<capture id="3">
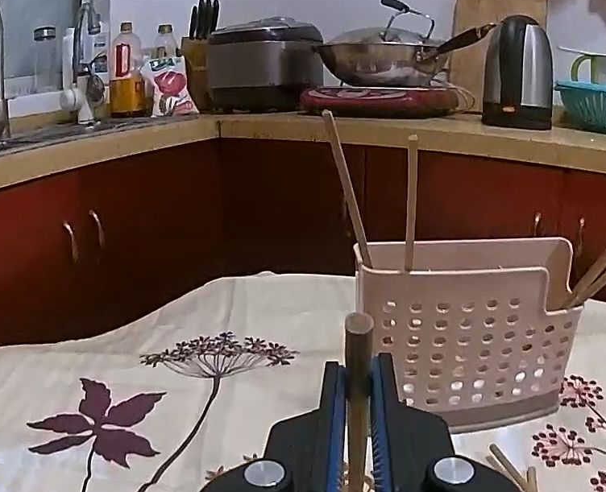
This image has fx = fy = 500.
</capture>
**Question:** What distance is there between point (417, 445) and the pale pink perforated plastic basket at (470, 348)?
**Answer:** Approximately 29.5 cm

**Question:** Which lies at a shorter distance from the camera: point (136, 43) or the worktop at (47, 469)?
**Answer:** The worktop at (47, 469)

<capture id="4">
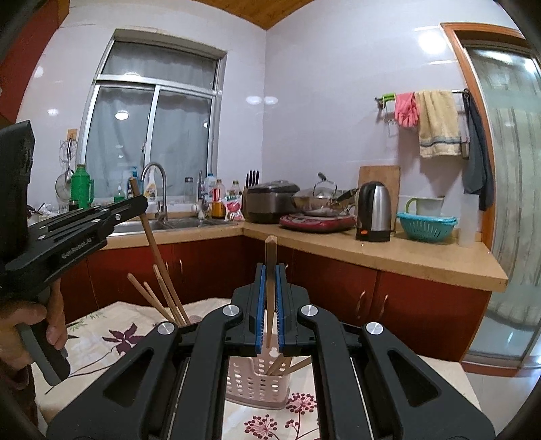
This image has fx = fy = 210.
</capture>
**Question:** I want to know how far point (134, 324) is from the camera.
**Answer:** Approximately 44.6 cm

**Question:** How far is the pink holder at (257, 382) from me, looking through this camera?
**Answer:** Approximately 24.6 cm

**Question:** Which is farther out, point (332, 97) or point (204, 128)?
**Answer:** Point (204, 128)

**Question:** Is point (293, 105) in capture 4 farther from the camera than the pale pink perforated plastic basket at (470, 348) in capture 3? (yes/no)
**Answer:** Yes

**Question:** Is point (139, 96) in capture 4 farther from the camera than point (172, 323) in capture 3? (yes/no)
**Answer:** Yes

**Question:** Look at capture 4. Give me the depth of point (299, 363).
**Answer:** Approximately 21.4 cm

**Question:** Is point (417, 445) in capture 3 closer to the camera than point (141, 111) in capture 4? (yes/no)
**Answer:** Yes

